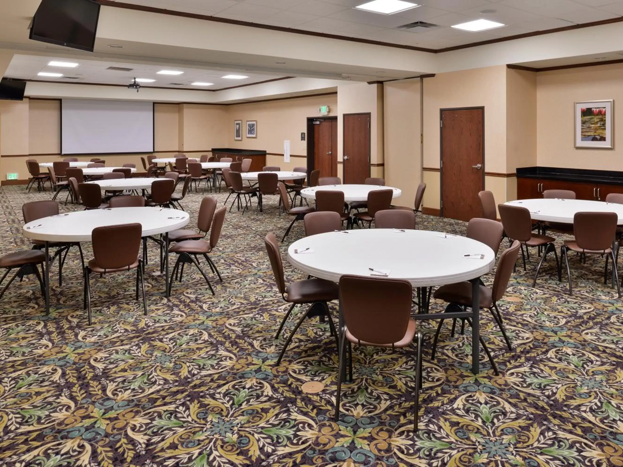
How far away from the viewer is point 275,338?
4207 millimetres

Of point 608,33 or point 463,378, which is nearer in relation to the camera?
point 463,378

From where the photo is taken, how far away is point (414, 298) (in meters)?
5.31

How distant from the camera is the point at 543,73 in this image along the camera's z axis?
9370 millimetres

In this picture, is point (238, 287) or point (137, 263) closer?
point (137, 263)

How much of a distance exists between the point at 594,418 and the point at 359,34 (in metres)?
7.23

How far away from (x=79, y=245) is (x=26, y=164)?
12.9 m

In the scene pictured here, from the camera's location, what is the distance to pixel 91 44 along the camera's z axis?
599 cm

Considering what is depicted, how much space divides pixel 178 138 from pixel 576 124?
51.9 feet

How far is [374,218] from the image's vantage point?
6764mm

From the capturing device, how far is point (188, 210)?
38.5ft

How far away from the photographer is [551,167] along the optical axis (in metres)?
9.49

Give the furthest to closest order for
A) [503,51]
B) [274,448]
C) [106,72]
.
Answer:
[106,72]
[503,51]
[274,448]

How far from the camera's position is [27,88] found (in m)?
16.8

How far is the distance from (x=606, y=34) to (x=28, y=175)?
17.6 meters

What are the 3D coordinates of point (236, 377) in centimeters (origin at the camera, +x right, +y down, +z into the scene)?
(-51, 99, 355)

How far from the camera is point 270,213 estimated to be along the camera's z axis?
443 inches

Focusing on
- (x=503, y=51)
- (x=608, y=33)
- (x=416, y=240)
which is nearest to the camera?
(x=416, y=240)

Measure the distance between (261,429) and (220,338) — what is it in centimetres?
146

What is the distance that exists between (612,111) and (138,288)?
7806 millimetres

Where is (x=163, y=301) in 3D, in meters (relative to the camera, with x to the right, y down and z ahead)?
(-1.49, 0.69, 5.24)

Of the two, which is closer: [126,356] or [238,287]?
[126,356]

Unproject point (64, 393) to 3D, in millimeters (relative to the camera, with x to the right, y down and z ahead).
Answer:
(-1593, 1029, 3354)
